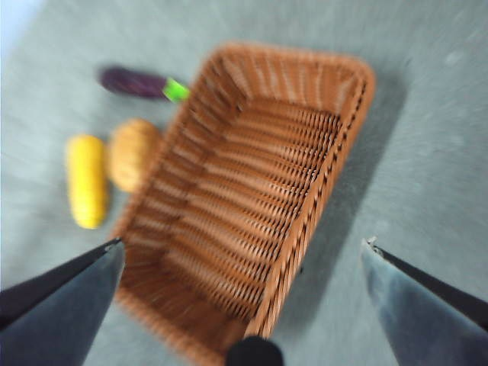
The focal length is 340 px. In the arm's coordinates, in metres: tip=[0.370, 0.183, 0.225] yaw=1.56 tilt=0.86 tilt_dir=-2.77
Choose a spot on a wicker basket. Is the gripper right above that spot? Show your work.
Wicker basket: pixel (216, 228)
Going straight down, the gripper lands at: (337, 296)
Offset right in the picture ≈ -0.124 m
Offset up in the picture ≈ 0.073 m
Picture right, in the arm's axes = (cos(yaw), sin(yaw)) = (cos(1.56), sin(1.56)) = (0.011, 1.000)
Picture up, in the arm's axes = (-sin(yaw), cos(yaw)) = (-1.000, 0.011)
Move = offset right × picture right + offset up × picture up = -0.124 × (0.011, 1.000) + 0.073 × (-1.000, 0.011) = (-0.074, -0.123) m
New position = tip + move = (0.370, 0.183) + (-0.074, -0.123) = (0.296, 0.060) m
Length of the move = √((-0.074)² + (-0.123)²) = 0.144 m
Lined up (within 0.02 m)? 0.144 ≥ 0.02, so no
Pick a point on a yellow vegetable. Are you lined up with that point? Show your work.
Yellow vegetable: pixel (85, 152)
Going straight down, the gripper lands at: (337, 296)
Offset right in the picture ≈ -0.304 m
Offset up in the picture ≈ 0.185 m
Picture right, in the arm's axes = (cos(yaw), sin(yaw)) = (cos(1.56), sin(1.56)) = (0.011, 1.000)
Picture up, in the arm's axes = (-sin(yaw), cos(yaw)) = (-1.000, 0.011)
Move = offset right × picture right + offset up × picture up = -0.304 × (0.011, 1.000) + 0.185 × (-1.000, 0.011) = (-0.188, -0.302) m
New position = tip + move = (0.370, 0.183) + (-0.188, -0.302) = (0.182, -0.119) m
Length of the move = √((-0.188)² + (-0.302)²) = 0.356 m
Lined up (within 0.02 m)? 0.356 ≥ 0.02, so no
